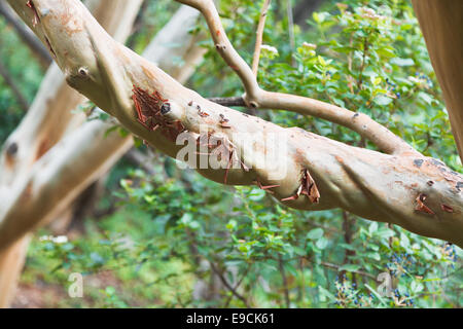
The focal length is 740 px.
Distance of the thin twig at <284, 280> from the lens? Answer in cm. No need to be exact. Return JSON. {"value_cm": 213}
Distance of the peeling bark flake at <306, 188> from the lens? Answer in cm. No need to be exact. Return JSON. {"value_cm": 135}
Distance of the spot at <347, 193> from the lens? Answer in cm. No need to be exact. Return JSON. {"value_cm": 135}
